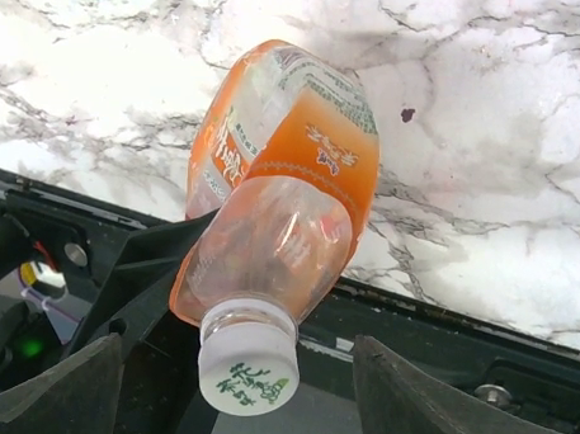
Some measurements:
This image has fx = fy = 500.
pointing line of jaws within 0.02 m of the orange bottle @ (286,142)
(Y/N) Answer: N
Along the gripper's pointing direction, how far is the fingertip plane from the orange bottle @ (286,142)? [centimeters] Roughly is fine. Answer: ~6 cm
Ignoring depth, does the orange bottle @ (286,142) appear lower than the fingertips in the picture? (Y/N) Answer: N
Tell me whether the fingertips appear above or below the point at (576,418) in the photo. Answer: above
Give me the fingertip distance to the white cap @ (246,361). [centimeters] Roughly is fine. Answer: ~1 cm
